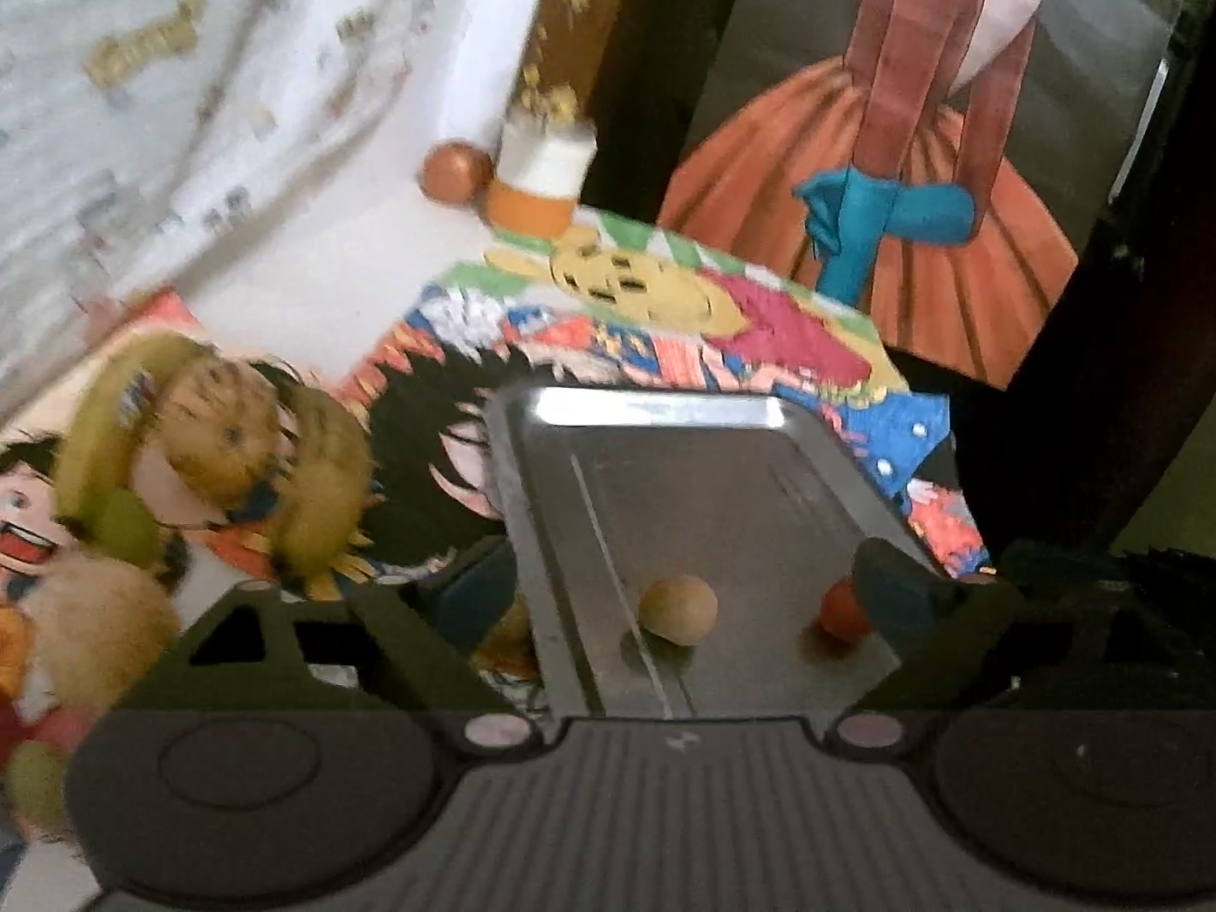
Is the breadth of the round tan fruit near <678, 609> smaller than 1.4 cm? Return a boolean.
False
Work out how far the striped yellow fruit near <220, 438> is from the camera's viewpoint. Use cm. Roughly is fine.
18 cm.
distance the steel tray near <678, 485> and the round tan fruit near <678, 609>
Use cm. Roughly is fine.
10 cm.
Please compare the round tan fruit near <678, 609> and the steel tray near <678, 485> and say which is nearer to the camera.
The round tan fruit.
